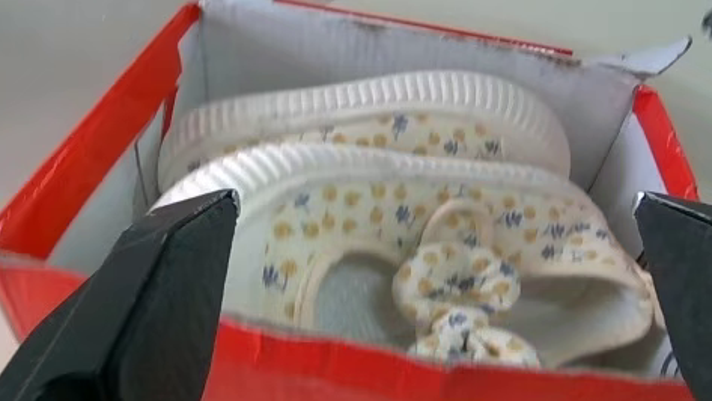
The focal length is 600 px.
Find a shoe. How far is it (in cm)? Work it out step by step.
Position in the image: (456, 113)
Endpoints: (167, 134), (558, 121)
Size in pixels = √((558 - 167)² + (134 - 121)²) = 391 px
Physical size ≈ 15.1 cm
Distance from the camera = focal length · physical size / size in pixels = 600 · 15.1 / 391 = 23.2 cm
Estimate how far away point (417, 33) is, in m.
0.244
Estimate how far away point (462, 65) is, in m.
0.247
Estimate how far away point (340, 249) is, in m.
0.186
